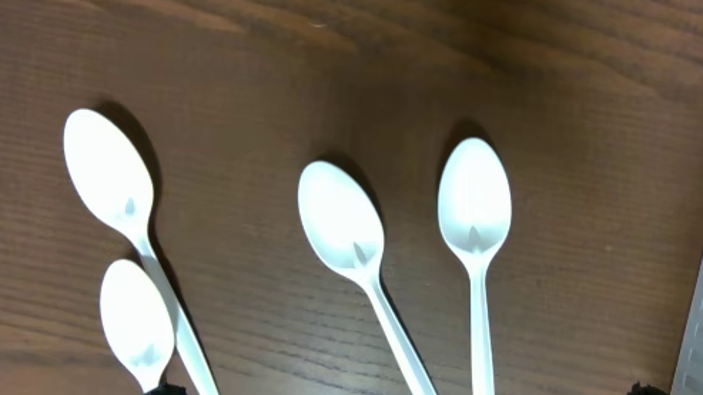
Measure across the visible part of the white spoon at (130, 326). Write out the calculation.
Real span ~ 3.5 cm
Endpoints: (105, 336), (167, 313)
Span in pixels = sqrt((167 - 105)**2 + (336 - 313)**2) = 66 px
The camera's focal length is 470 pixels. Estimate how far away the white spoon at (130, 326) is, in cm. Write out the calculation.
Depth = focal length * real span / span in pixels = 470 * 3.5 / 66 = 24.9 cm
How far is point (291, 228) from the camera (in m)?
0.245
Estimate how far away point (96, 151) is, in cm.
23.1
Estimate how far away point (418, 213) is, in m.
0.246
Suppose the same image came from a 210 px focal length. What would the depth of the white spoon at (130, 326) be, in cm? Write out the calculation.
Depth = focal length * real span / span in pixels = 210 * 3.5 / 66 = 11.1 cm
